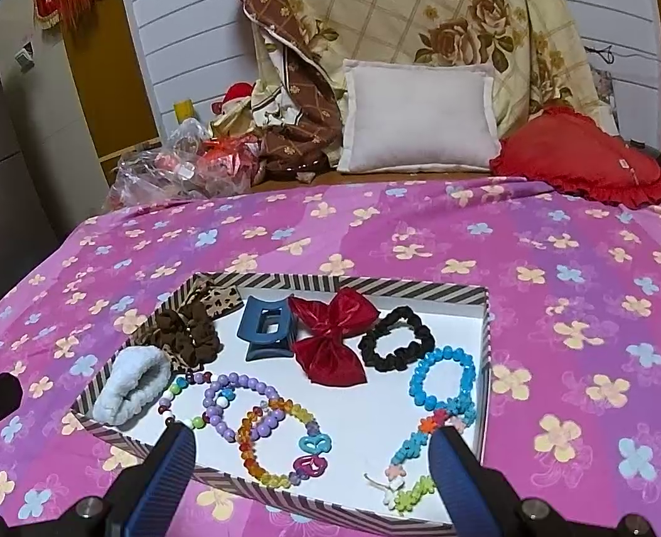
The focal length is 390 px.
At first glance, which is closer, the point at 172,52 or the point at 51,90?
the point at 172,52

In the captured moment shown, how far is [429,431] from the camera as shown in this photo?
246mm

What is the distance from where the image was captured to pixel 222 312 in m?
0.417

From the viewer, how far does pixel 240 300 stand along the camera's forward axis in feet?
1.404

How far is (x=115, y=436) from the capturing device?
24.7 cm

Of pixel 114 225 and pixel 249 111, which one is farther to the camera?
pixel 249 111

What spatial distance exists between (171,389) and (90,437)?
3.84 inches

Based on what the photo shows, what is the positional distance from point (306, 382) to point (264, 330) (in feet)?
0.271

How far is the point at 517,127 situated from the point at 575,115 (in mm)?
172

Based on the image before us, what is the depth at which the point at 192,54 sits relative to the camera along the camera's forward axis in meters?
1.108

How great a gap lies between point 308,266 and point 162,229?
0.412 m

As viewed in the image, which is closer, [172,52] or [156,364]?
[156,364]

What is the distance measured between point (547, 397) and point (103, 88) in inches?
62.79

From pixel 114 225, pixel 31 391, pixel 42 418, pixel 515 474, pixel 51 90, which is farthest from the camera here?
pixel 51 90

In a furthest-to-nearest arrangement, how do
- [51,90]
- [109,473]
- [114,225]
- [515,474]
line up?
[51,90], [114,225], [109,473], [515,474]

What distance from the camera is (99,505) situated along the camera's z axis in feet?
0.201

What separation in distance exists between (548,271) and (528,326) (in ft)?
0.381

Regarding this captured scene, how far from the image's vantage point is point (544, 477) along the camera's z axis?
19.9cm

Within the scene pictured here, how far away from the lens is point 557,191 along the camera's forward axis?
2.021ft

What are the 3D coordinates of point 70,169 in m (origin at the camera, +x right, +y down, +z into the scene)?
(-1.150, -0.500, 1.411)

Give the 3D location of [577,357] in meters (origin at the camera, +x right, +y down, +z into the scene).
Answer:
(0.222, 0.069, 0.284)

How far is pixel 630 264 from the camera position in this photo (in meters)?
0.392

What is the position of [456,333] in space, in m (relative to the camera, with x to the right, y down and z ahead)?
(0.115, 0.057, 0.334)
